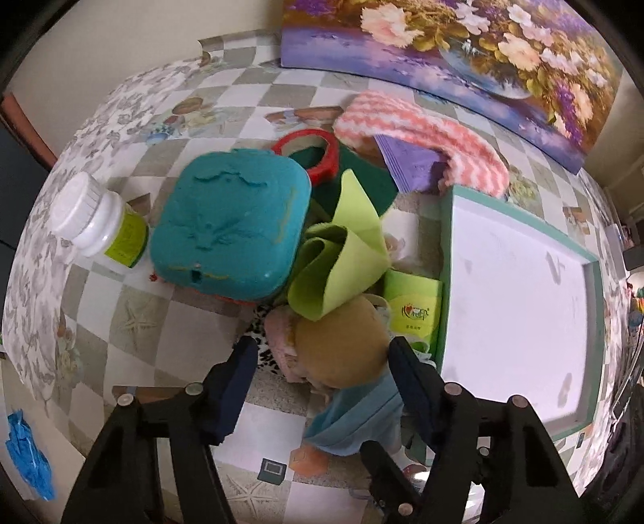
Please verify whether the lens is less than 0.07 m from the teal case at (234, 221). No.
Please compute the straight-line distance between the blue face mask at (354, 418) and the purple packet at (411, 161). 0.193 m.
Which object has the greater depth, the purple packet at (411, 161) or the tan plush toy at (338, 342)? The purple packet.
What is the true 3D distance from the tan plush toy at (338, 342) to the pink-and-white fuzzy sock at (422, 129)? 0.206 m.
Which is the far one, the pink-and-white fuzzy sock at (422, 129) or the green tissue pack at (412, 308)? The pink-and-white fuzzy sock.
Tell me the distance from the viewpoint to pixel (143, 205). 0.208 m.
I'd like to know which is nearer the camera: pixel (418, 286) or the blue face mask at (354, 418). The blue face mask at (354, 418).
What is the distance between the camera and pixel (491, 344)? 0.177 m.
